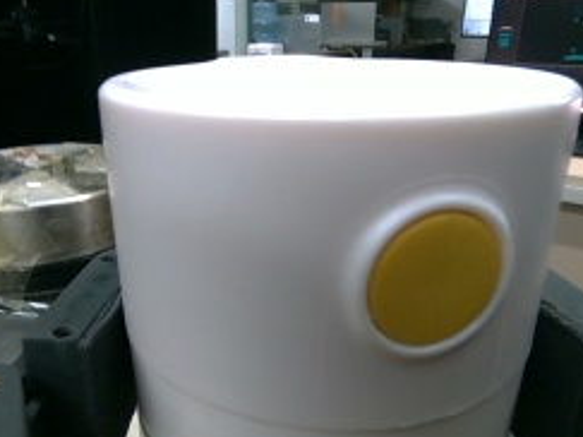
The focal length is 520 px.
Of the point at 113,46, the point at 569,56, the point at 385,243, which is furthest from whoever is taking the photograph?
the point at 569,56

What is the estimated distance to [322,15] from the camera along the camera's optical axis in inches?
210.12

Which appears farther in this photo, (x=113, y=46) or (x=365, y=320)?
(x=113, y=46)

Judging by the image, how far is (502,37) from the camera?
66.54 inches

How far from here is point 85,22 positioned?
109.0 centimetres

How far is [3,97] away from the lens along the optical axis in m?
1.107

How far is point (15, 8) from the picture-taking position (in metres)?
1.062

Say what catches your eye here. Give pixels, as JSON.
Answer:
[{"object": "yellow button", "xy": [435, 279]}]

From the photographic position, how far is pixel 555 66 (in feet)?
5.339

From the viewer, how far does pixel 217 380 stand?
61 millimetres

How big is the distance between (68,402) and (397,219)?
5.1 centimetres

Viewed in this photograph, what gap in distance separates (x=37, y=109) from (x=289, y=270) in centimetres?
128.8

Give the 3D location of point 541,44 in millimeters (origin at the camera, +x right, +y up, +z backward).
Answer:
(748, 522, -1636)

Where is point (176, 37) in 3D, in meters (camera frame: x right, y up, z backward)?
(-0.266, 0.414, -1.200)

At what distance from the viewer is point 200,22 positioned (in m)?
1.220

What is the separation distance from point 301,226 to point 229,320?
0.047 ft

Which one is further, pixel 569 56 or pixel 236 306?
pixel 569 56

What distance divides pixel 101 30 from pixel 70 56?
0.119 meters
